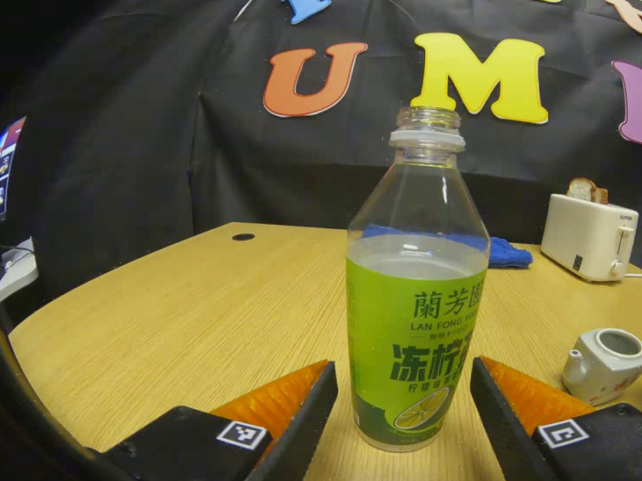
depth reading for the point at (303, 249): 54.4 cm
farther from camera (the point at (245, 391) vs the point at (440, 245)): the point at (245, 391)
depth at the point at (551, 183): 45.7 cm
viewer distance to the point at (297, 213): 73.4 cm
the point at (567, 240) distance to camera: 36.0 cm
